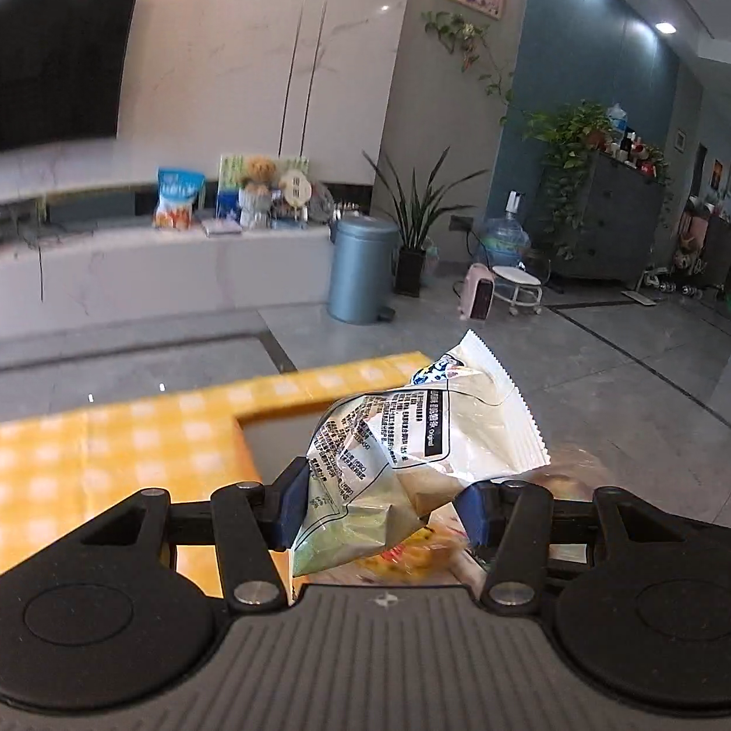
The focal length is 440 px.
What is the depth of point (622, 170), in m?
2.296
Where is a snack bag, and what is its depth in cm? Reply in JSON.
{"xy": [180, 187], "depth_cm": 142.2}
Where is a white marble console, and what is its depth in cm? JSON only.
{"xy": [122, 274], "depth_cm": 128.3}
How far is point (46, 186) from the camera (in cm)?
115.2
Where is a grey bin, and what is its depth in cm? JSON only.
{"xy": [362, 279], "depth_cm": 158.4}
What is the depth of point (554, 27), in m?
1.821
